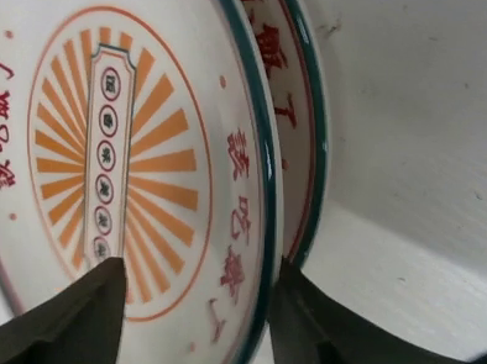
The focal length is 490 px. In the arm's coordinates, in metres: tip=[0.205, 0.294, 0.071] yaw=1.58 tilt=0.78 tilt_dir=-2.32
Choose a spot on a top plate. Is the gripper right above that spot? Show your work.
Top plate: at (124, 126)
Spot straight below the gripper: (212, 254)
Offset right in the picture ≈ -0.048 m
Offset up in the picture ≈ 0.033 m
Picture right, in the arm's axes = (cos(yaw), sin(yaw)) = (cos(1.58), sin(1.58)) = (-0.009, 1.000)
Picture up, in the arm's axes = (-sin(yaw), cos(yaw)) = (-1.000, -0.009)
Move = offset right * picture right + offset up * picture up = -0.048 * (-0.009, 1.000) + 0.033 * (-1.000, -0.009) = (-0.033, -0.048) m
Goal = tip + move = (0.205, 0.294) + (-0.033, -0.048) = (0.172, 0.246) m
Length of the move = sqrt((-0.033)^2 + (-0.048)^2) = 0.058 m
Lined up (within 0.02 m)? 0.058 >= 0.02, so no
